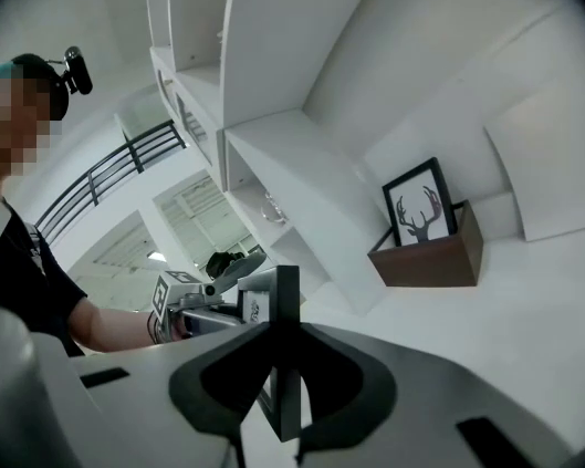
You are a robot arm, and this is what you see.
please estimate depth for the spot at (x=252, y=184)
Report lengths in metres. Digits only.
0.60
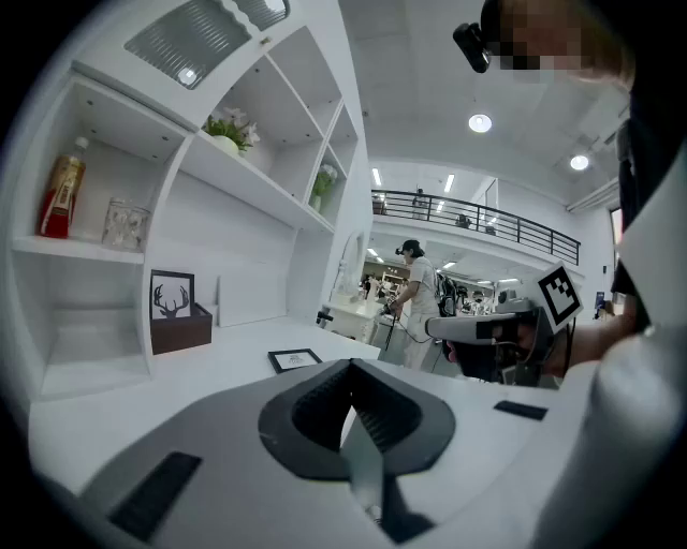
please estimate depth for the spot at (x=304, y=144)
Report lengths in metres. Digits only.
0.57
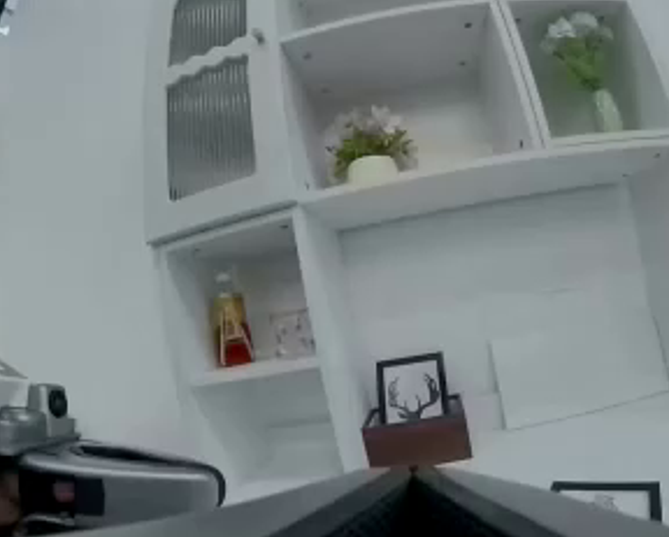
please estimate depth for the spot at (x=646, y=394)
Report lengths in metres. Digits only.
0.55
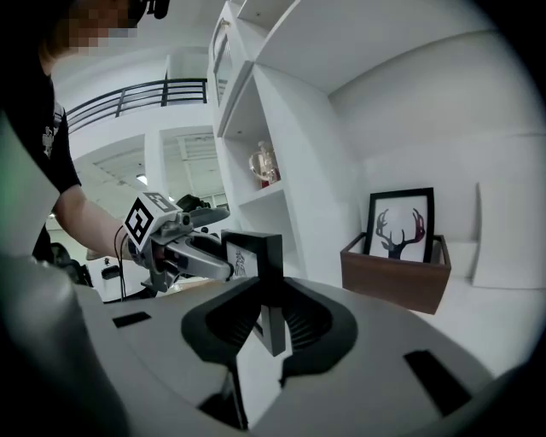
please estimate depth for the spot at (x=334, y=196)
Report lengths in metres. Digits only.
0.24
